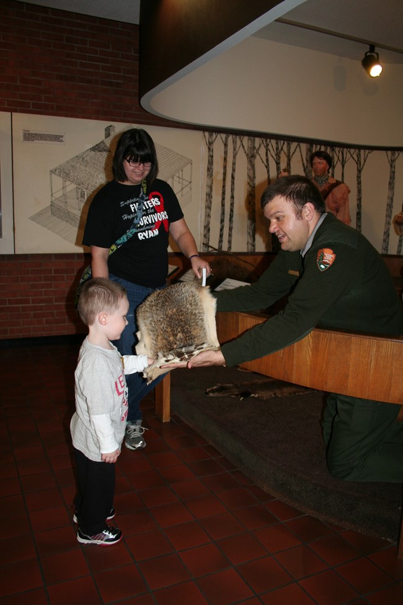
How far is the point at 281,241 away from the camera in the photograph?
6.98 feet

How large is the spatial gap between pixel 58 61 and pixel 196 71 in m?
1.75

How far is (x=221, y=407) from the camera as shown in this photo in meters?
3.18

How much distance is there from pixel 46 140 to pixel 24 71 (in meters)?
0.71

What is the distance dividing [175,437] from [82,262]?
305 centimetres

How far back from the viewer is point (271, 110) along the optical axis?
514 centimetres

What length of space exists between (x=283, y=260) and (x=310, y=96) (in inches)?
149

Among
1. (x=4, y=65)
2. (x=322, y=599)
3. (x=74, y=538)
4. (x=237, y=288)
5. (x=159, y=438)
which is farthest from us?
(x=4, y=65)

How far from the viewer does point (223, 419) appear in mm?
3008

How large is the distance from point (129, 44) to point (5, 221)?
8.09 ft

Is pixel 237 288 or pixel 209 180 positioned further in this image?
pixel 209 180

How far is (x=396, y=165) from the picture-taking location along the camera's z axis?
676cm

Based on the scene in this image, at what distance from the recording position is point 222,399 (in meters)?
3.32

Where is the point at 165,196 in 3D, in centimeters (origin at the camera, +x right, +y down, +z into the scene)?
(-21, -61, 269)

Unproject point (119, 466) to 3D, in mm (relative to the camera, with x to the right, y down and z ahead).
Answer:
(-473, 950, 2713)

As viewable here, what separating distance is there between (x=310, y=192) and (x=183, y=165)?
4003mm

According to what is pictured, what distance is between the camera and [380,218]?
22.8 ft

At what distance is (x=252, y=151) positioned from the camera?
6137 millimetres

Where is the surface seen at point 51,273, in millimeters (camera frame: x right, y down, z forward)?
(-1726, -336, 5387)

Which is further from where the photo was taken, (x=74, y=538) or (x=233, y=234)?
(x=233, y=234)

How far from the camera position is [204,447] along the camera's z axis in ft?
9.77

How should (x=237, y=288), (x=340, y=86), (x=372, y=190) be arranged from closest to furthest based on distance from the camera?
(x=237, y=288)
(x=340, y=86)
(x=372, y=190)

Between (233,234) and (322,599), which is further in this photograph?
(233,234)
